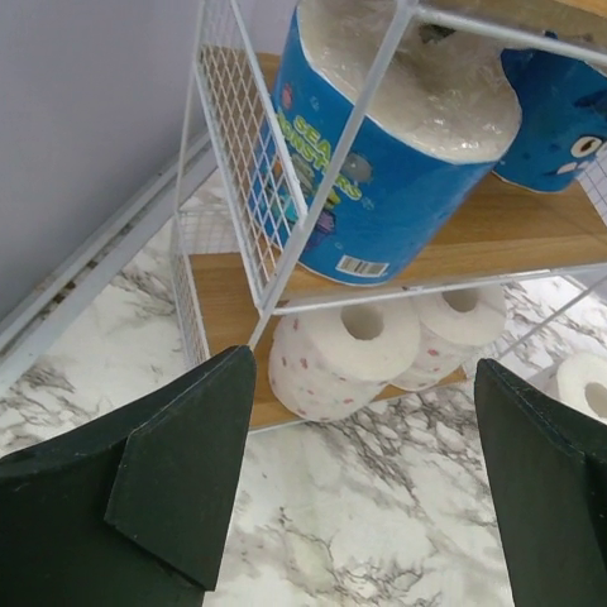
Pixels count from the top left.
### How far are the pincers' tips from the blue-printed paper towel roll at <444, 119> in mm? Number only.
113

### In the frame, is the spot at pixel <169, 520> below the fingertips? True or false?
true

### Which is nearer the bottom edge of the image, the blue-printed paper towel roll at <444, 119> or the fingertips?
the fingertips

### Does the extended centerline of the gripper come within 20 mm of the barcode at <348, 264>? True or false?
false

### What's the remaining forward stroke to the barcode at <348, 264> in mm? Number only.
97

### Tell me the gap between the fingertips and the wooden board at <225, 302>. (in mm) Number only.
383

